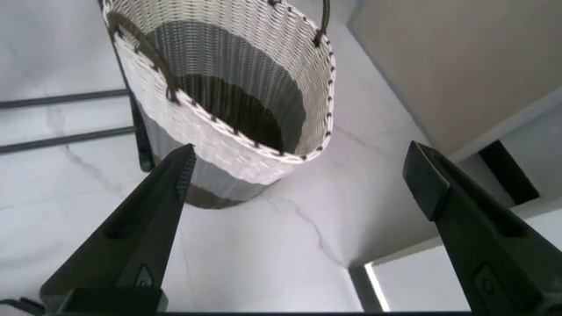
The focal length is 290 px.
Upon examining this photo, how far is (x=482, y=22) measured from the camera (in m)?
0.90

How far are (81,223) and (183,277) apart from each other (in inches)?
11.63

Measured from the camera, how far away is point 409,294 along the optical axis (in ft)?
2.03

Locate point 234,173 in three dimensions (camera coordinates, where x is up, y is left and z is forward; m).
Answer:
(-0.026, 0.080, 0.505)

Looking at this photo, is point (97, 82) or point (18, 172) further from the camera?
point (97, 82)

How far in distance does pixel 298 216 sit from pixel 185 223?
1.038 ft

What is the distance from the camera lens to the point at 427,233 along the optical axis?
3.048 ft

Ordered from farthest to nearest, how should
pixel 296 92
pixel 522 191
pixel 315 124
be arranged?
pixel 522 191 > pixel 296 92 > pixel 315 124

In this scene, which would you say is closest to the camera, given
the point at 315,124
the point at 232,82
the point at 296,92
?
the point at 315,124

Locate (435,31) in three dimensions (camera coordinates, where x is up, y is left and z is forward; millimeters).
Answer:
(469, -576, 1031)

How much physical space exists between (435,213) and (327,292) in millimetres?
677

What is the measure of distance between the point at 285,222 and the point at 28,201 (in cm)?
66.1

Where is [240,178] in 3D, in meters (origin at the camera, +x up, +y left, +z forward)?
(-0.036, 0.070, 0.516)

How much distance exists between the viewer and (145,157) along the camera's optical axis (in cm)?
80.6

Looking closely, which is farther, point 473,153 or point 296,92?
point 473,153

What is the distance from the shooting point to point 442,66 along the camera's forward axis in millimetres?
1036

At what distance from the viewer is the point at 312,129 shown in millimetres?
528

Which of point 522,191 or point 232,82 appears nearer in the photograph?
point 232,82

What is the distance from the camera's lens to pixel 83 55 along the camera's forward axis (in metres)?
0.94

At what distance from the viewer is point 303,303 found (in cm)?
73.1

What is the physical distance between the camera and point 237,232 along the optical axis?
0.77 meters

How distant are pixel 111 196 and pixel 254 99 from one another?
0.47 metres

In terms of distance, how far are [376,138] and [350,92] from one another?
22.2 centimetres
